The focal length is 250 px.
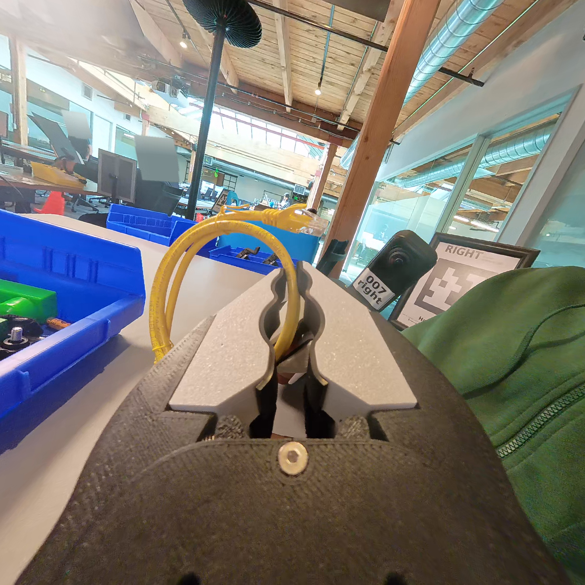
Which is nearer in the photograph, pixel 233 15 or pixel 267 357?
pixel 267 357

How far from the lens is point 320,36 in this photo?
11.081ft

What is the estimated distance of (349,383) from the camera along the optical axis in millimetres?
69

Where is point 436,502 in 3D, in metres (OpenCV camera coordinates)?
(0.026, 0.038, 0.044)

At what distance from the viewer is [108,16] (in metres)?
0.472

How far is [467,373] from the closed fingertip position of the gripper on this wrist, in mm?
250

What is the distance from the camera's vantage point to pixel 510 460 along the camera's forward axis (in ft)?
0.646

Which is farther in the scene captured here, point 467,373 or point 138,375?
point 467,373

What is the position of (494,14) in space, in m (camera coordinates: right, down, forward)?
(1.944, -2.678, 2.364)

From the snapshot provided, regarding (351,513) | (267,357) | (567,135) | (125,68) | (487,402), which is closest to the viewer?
(351,513)

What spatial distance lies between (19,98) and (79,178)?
15.845 feet

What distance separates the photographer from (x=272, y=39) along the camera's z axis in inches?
145.06

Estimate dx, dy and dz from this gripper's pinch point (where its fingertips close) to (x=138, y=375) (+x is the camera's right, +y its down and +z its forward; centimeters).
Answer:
(-15.0, 9.7, 8.7)

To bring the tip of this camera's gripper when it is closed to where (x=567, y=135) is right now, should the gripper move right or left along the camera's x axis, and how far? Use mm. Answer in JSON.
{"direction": "right", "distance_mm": 1846}

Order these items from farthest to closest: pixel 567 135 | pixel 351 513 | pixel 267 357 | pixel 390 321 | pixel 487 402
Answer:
pixel 567 135 → pixel 390 321 → pixel 487 402 → pixel 267 357 → pixel 351 513

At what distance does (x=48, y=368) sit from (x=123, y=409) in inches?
6.65

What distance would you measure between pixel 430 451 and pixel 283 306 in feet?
0.432

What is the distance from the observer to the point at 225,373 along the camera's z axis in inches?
2.85

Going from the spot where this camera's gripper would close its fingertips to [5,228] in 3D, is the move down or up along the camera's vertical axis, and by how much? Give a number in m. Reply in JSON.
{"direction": "up", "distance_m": 0.050}

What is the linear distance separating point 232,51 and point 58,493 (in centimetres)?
602.7

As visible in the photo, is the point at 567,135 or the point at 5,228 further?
the point at 567,135

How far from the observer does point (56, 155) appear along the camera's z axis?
7.039 ft

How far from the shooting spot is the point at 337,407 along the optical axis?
6.9 cm

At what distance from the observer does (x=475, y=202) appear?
132.83 inches

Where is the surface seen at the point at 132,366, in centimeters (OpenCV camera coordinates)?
(-16.2, 7.4, 24.8)

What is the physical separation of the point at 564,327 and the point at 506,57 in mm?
3831

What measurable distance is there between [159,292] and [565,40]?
3.345 meters
